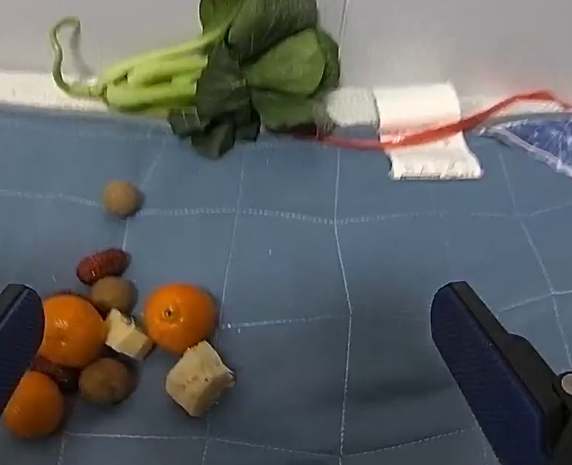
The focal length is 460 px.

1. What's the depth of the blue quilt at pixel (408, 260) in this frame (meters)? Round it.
Seen from the camera, the blue quilt at pixel (408, 260) lies at a depth of 0.27 m.
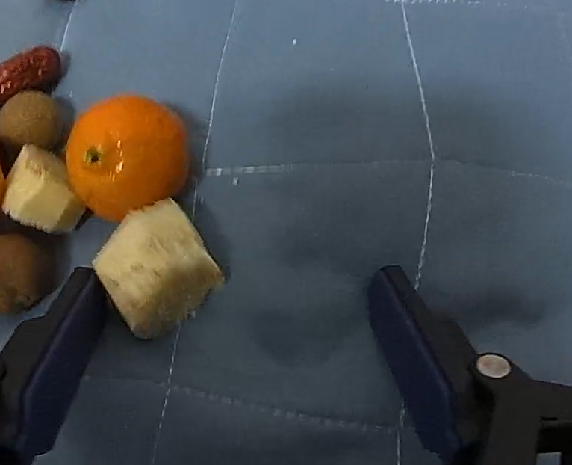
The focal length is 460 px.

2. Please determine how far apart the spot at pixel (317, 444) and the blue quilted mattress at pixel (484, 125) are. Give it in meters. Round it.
Going straight from the spot at pixel (317, 444) to the blue quilted mattress at pixel (484, 125) covers 0.11 m.
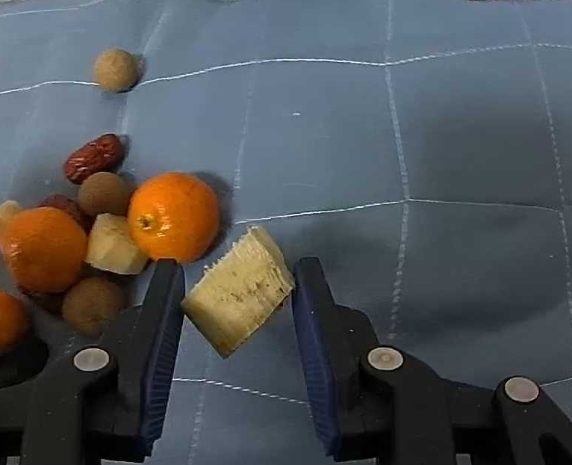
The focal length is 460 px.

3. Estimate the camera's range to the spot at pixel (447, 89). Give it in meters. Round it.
By my estimate, the spot at pixel (447, 89) is 0.18 m from the camera.
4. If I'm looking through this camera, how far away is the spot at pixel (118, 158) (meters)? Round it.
From the lens, the spot at pixel (118, 158) is about 0.20 m away.
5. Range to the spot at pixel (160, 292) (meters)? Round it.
By my estimate, the spot at pixel (160, 292) is 0.10 m from the camera.
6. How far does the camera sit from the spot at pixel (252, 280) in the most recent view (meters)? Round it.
Along the camera's viewing axis, the spot at pixel (252, 280) in the most recent view is 0.12 m out.
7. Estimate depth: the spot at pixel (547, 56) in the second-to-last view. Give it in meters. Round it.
The range from the camera to the spot at pixel (547, 56) in the second-to-last view is 0.15 m.
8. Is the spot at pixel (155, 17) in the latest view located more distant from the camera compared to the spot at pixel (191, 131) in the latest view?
yes
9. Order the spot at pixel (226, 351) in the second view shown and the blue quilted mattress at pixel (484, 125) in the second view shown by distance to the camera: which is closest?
From the camera's viewpoint, the closer of the spot at pixel (226, 351) in the second view shown and the blue quilted mattress at pixel (484, 125) in the second view shown is the spot at pixel (226, 351) in the second view shown.
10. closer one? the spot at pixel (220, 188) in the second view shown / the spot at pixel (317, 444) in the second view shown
Of the spot at pixel (220, 188) in the second view shown and the spot at pixel (317, 444) in the second view shown, the lower depth value goes to the spot at pixel (317, 444) in the second view shown.
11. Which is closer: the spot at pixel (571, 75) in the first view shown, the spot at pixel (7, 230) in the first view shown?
Comparing the spot at pixel (571, 75) in the first view shown and the spot at pixel (7, 230) in the first view shown, the smaller distance from the camera belongs to the spot at pixel (7, 230) in the first view shown.
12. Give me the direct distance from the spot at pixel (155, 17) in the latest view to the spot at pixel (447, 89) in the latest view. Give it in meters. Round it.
The actual distance between the spot at pixel (155, 17) in the latest view and the spot at pixel (447, 89) in the latest view is close to 0.17 m.
